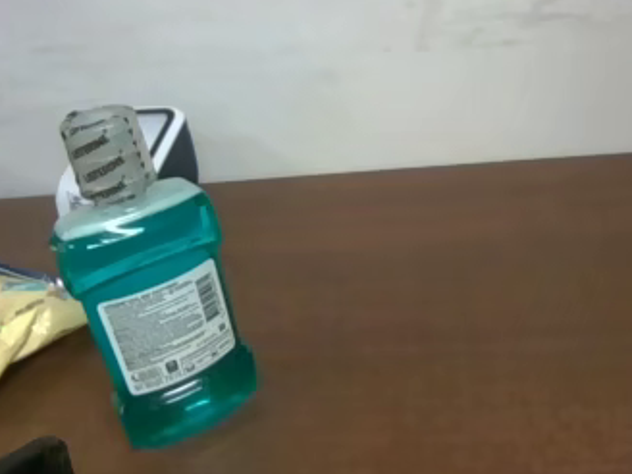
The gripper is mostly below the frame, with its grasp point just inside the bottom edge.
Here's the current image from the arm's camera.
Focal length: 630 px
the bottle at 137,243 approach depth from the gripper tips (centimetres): 18.2
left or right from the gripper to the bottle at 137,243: left
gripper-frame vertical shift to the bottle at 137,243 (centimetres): down by 4.5
